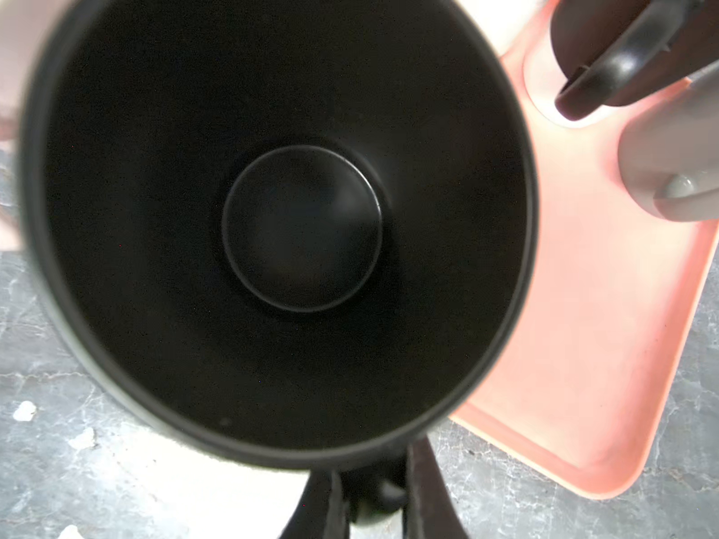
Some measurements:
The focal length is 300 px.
Prompt: quick q: the spot at (408, 514) under 0.03 metres from the cam? True or false?
Response: false

Prompt: quick q: the spot at (182, 458) under 0.099 metres from the cam? True or false?
Response: false

Prompt: quick q: the spot at (466, 514) under 0.07 metres from the cam? True or false?
Response: false

Prompt: quick q: the spot at (561, 488) under 0.1 metres from the cam? True or false?
Response: false

Prompt: quick q: the spot at (649, 406) under 0.5 metres from the cam? True or false?
Response: true

